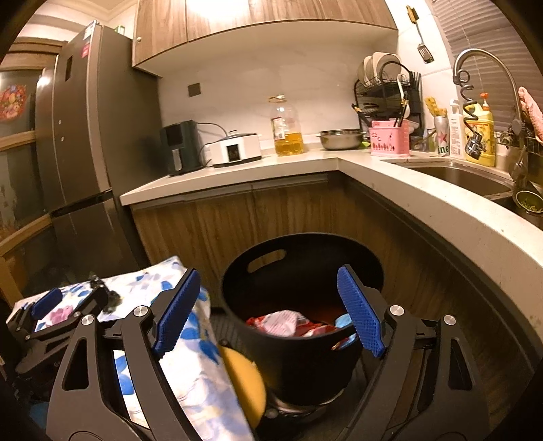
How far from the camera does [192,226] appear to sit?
852mm

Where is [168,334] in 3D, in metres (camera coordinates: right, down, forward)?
(-0.042, 0.050, 0.069)

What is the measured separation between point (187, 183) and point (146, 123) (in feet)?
2.149

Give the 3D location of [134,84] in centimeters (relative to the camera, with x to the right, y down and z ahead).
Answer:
(-78.7, -76.9, 83.4)

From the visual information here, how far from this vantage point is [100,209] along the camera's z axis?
0.699m

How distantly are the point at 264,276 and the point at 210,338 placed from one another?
156mm

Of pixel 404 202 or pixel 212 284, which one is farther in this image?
pixel 212 284

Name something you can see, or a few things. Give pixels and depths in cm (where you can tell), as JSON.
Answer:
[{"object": "black bin", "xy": [299, 356], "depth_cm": 17.9}, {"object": "fridge", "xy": [81, 135]}, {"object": "white L-shaped counter", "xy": [373, 163]}, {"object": "sink", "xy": [451, 176]}, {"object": "oil bottle", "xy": [285, 129], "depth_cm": 100.4}]

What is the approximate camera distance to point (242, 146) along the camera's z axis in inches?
37.64

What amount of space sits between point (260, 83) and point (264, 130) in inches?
12.53

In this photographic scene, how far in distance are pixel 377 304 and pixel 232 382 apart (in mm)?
380

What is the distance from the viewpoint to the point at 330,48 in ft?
3.232

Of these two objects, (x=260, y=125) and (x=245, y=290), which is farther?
(x=260, y=125)

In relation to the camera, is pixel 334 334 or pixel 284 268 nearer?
pixel 334 334

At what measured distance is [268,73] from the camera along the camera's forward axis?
3.558ft

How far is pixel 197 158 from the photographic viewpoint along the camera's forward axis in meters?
1.111

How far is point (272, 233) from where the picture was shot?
33.37 inches

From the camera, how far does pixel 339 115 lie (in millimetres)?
1160
